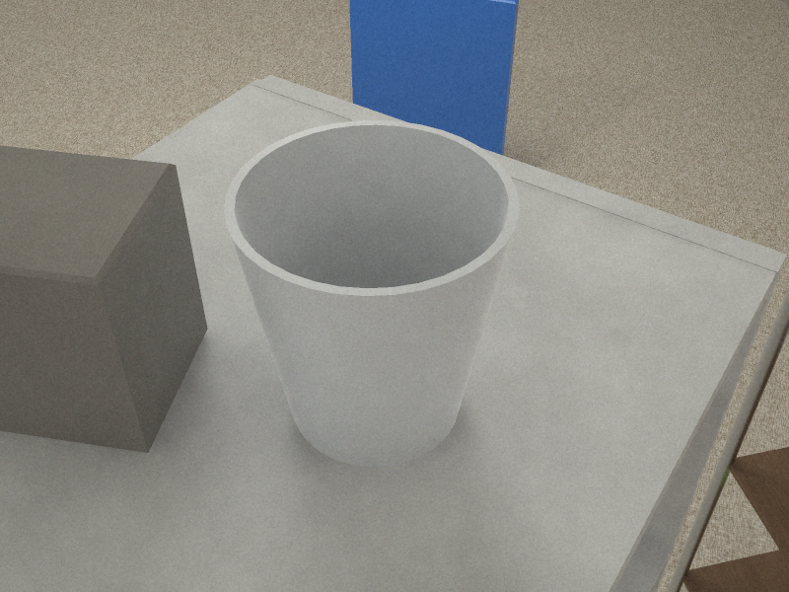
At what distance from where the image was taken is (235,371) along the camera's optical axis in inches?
12.95

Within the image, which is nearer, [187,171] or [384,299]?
[384,299]

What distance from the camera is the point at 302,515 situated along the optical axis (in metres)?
0.28

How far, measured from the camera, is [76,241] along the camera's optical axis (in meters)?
0.26

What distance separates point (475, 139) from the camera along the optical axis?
2485mm

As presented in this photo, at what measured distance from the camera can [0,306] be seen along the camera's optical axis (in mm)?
262

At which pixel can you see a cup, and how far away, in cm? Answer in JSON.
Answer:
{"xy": [373, 233], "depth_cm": 31.1}

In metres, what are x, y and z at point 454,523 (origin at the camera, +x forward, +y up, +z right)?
(0.281, -0.072, 0.019)

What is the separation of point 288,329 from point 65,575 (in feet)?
0.34

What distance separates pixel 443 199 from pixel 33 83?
3095mm

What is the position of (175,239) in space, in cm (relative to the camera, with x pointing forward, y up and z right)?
(30.0, 1.9, -7.4)

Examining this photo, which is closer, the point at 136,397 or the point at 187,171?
the point at 136,397

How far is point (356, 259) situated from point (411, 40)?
2.14 meters

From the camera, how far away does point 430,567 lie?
26.9 cm

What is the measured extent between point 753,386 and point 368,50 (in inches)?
64.39

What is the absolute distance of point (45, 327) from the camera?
0.869 feet

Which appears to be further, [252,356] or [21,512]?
[252,356]

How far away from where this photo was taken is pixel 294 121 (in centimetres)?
45.8
